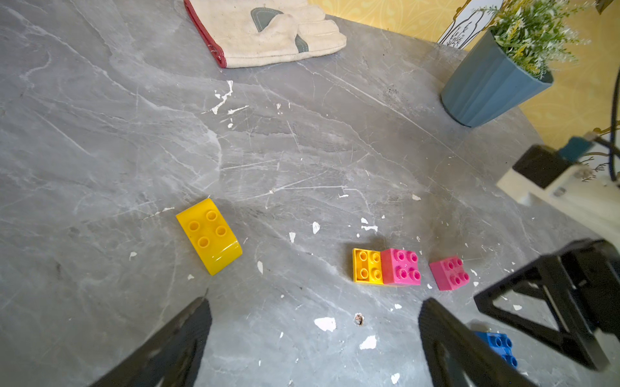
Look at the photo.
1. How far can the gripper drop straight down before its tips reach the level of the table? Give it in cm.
12.5cm.
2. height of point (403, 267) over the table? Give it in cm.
3.9cm.
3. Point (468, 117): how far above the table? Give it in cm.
2.2cm.
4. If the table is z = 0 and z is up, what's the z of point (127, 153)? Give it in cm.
0.0cm.
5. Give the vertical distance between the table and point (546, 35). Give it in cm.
15.8cm.
